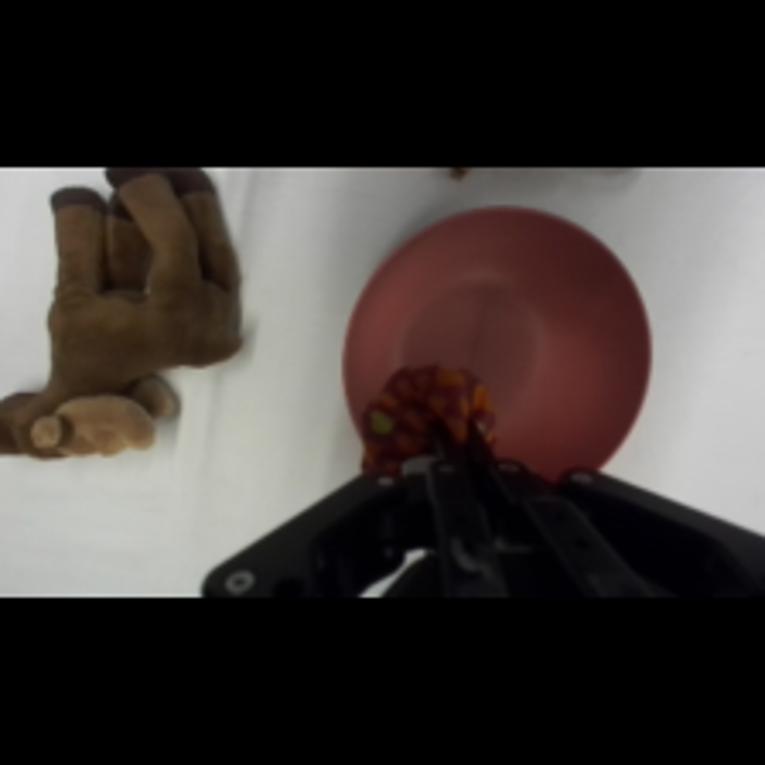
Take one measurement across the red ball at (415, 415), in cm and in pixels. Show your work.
Actual span ≈ 5.0 cm
Endpoints: (362, 432), (486, 394)
Span in pixels = √((486 − 362)² + (432 − 394)²) = 130 px
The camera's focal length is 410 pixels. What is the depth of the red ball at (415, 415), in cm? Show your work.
Distance = focal length × actual span ÷ span in pixels = 410 × 5.0 ÷ 130 = 15.8 cm
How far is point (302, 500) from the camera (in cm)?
31.2
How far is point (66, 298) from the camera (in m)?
0.240
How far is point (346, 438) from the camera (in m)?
0.305
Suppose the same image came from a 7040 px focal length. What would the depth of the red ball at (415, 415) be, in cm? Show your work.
Distance = focal length × actual span ÷ span in pixels = 7040 × 5.0 ÷ 130 = 270.8 cm
